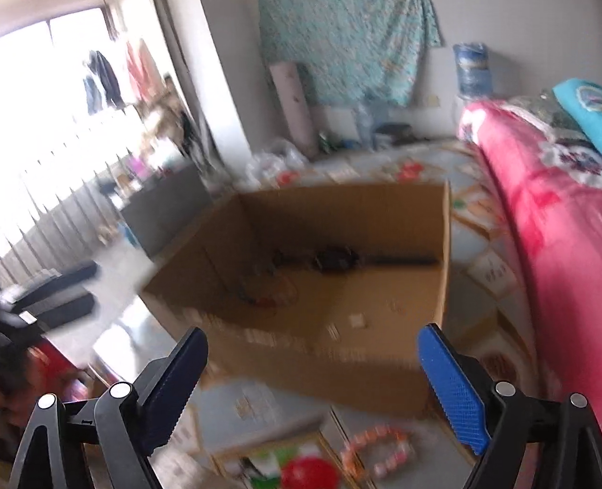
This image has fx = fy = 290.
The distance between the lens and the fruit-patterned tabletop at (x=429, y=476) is 15 centimeters.
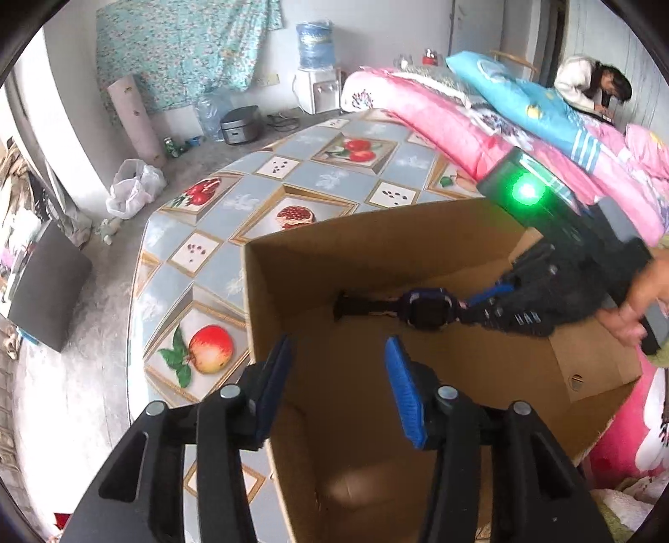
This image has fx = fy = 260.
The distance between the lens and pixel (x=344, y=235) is 20 centimeters.
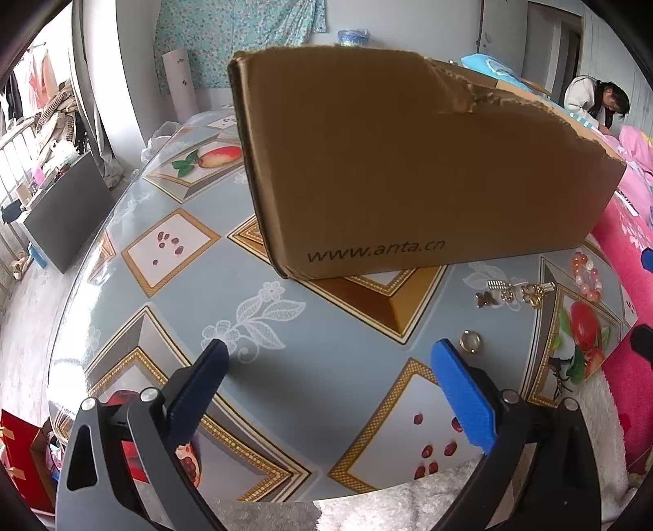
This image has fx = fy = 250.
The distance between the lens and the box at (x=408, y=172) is 9 centimeters.
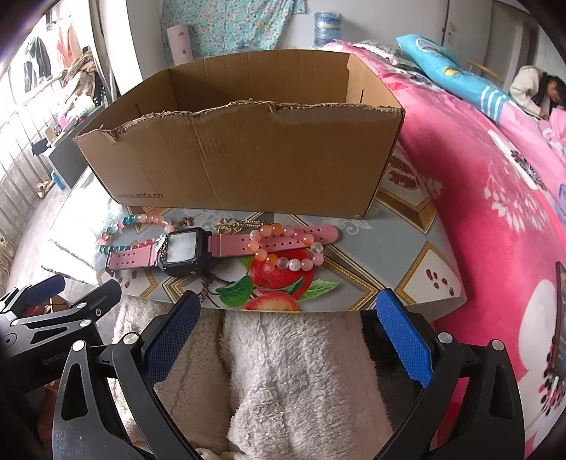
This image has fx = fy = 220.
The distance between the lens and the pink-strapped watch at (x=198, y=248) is 18 centimeters.
